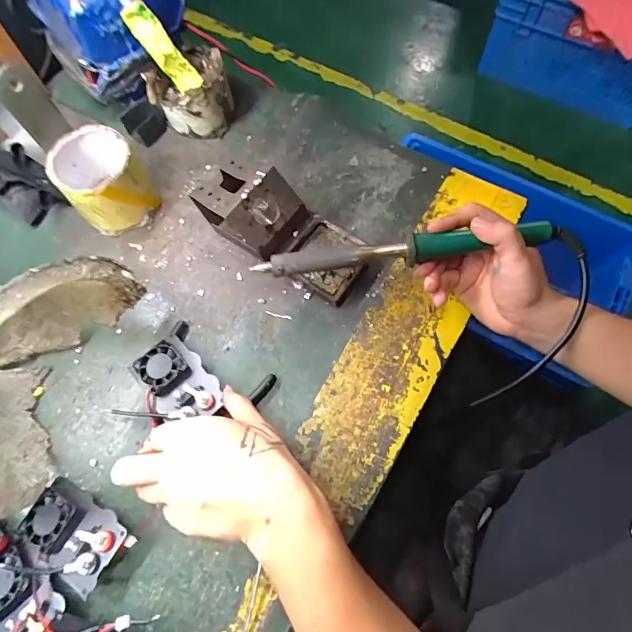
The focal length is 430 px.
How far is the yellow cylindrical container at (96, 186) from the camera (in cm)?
45.5
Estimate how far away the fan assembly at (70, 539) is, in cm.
35.8
